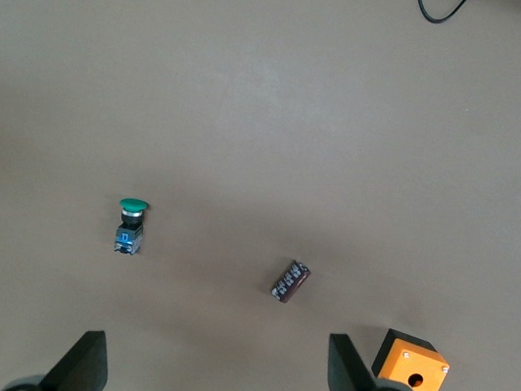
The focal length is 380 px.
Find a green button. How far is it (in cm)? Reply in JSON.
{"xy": [131, 204], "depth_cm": 55.3}
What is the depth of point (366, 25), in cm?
52.5
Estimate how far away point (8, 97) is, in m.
0.571
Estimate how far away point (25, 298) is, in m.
0.623
